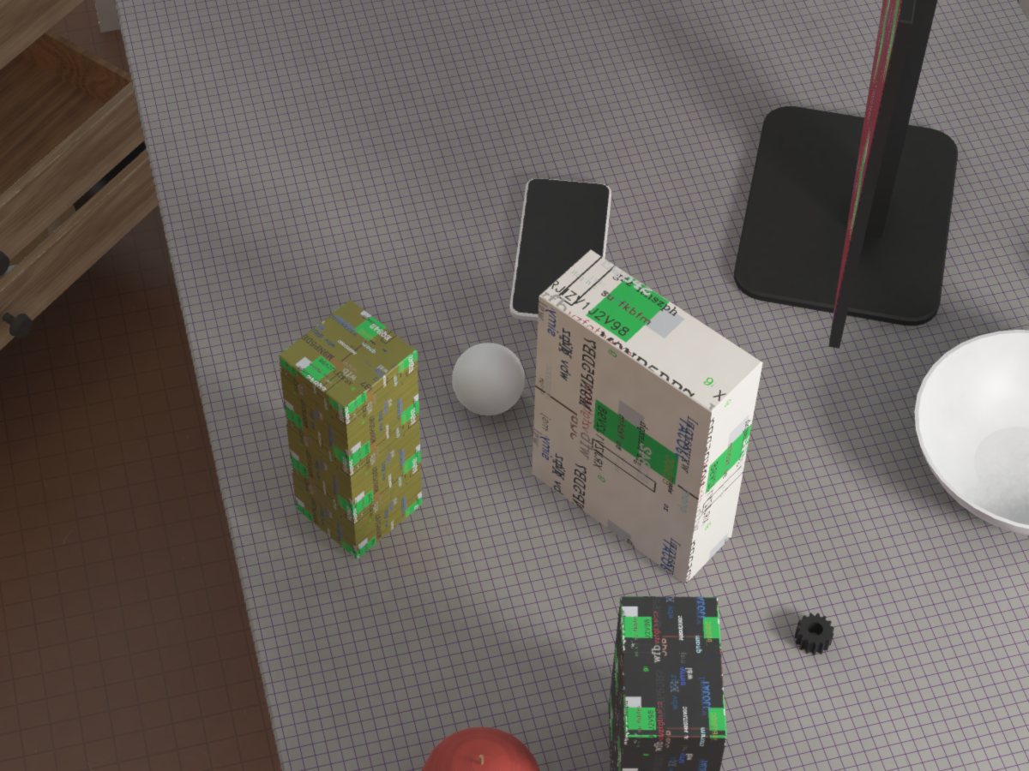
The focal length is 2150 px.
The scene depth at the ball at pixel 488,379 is 165 centimetres.
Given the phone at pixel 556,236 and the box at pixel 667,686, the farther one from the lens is the phone.
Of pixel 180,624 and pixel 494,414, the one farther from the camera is pixel 180,624.
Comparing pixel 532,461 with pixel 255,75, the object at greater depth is pixel 255,75.
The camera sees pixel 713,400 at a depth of 144 centimetres.
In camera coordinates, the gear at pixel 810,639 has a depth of 156 centimetres.
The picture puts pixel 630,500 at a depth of 158 centimetres.
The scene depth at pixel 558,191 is 183 centimetres.
